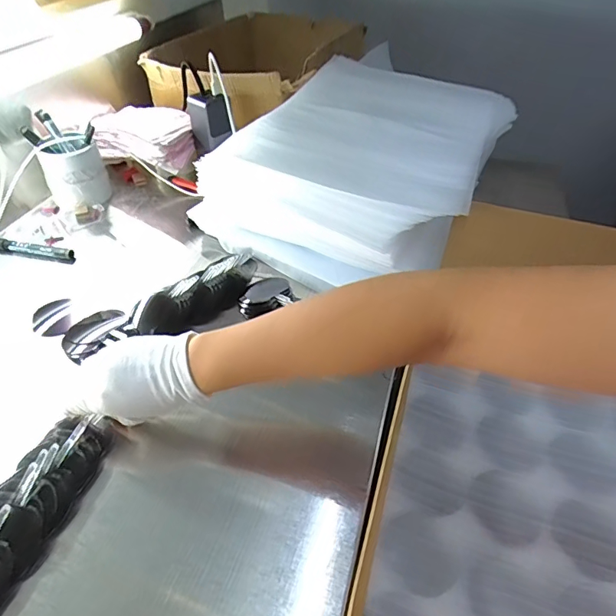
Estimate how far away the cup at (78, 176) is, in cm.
69.3
